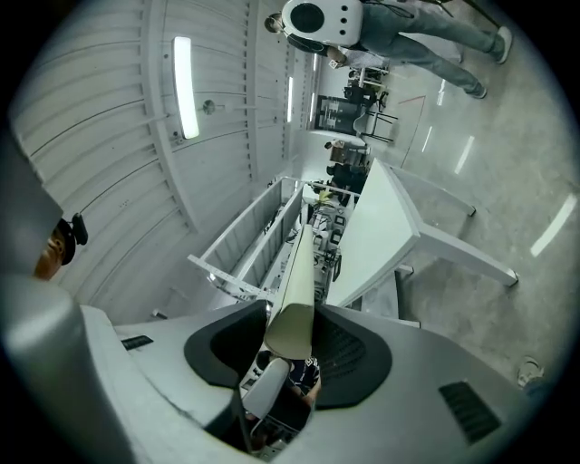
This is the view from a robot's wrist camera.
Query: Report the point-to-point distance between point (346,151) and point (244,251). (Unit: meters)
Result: 4.81 meters
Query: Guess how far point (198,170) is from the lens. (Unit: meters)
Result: 1.75 meters
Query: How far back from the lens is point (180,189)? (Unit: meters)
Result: 1.39 meters
